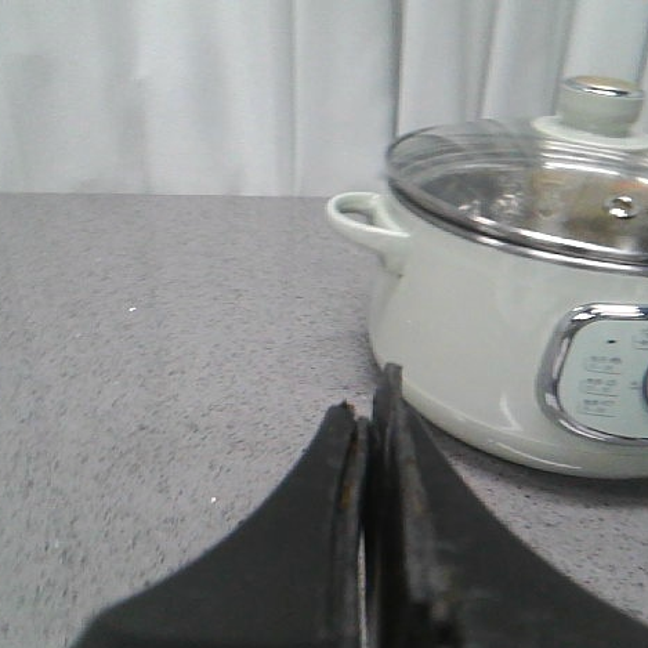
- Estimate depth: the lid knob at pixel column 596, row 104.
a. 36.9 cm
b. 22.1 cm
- a
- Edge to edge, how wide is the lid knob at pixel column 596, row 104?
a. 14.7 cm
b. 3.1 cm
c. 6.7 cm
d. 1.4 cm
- b
